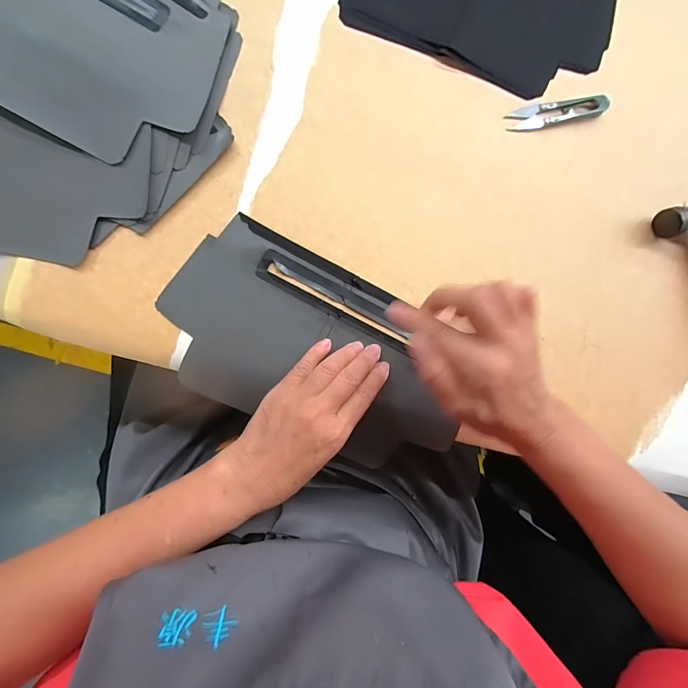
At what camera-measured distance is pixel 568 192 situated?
35.1cm

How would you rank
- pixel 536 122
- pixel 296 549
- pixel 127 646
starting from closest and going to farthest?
pixel 127 646 < pixel 296 549 < pixel 536 122

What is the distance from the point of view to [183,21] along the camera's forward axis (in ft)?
1.012

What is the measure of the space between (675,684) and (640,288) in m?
0.316

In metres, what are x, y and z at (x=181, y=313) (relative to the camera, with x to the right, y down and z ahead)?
(-0.147, -0.027, 0.316)

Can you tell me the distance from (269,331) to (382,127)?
0.222m

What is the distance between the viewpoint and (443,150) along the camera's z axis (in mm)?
341

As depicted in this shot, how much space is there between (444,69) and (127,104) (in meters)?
0.292

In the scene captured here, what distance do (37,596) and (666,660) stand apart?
40.8cm

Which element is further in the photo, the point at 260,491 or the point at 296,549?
the point at 260,491

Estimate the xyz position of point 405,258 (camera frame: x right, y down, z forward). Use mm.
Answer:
(59, -82, 338)

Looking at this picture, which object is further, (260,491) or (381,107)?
(381,107)

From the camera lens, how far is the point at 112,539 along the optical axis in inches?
9.36

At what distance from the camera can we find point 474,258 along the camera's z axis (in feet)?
1.130

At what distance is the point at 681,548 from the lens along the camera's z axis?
9.40 inches

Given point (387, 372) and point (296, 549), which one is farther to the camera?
point (387, 372)

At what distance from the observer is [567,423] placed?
0.882ft

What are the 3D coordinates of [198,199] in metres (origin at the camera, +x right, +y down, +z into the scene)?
(-0.132, -0.131, 0.318)

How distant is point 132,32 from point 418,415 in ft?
1.380

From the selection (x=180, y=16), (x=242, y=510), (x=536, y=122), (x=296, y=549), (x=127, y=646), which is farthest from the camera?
(x=536, y=122)

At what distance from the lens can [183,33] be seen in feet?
1.011

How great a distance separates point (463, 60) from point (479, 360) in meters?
0.307

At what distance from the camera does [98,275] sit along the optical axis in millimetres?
310
